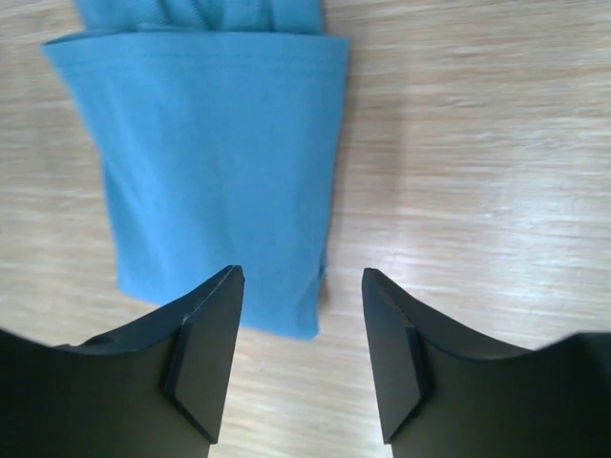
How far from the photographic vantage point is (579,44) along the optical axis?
0.531ft

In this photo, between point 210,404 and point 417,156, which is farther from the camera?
point 417,156

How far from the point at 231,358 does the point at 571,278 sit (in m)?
0.174

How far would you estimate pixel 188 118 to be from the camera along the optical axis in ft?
0.648

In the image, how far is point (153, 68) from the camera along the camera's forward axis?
0.617 ft

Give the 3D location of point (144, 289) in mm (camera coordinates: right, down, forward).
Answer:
(-110, 41, 253)

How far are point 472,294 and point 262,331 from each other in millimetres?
139

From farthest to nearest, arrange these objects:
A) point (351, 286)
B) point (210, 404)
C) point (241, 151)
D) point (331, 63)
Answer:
point (351, 286)
point (241, 151)
point (331, 63)
point (210, 404)

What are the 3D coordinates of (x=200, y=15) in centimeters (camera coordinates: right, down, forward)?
(-5.5, -11.1, 19.3)

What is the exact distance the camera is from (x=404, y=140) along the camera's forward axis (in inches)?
7.70

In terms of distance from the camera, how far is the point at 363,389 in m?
0.250

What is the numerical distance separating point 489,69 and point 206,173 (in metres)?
0.152

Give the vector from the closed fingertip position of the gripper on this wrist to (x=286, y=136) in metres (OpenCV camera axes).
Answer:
(-0.008, -0.065, 0.043)

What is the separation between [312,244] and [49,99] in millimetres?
213

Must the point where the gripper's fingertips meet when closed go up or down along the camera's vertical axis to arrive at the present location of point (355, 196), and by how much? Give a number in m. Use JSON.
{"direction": "up", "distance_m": 0.036}

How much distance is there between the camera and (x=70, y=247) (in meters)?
0.294

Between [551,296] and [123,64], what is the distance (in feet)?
0.834

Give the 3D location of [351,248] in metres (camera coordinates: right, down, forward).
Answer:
(0.027, 0.012, 0.222)

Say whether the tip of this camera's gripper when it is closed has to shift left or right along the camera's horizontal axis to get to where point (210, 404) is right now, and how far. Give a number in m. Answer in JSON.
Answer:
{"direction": "left", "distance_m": 0.024}

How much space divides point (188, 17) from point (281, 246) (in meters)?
0.132

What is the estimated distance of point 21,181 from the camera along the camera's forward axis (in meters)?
0.289

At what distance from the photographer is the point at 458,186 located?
194mm

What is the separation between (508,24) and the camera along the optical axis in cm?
16.7

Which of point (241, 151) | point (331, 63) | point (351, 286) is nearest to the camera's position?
point (331, 63)

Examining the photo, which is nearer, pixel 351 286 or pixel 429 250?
pixel 429 250

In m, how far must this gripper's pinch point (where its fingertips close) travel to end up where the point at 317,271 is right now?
0.073

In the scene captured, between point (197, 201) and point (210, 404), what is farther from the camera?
point (197, 201)
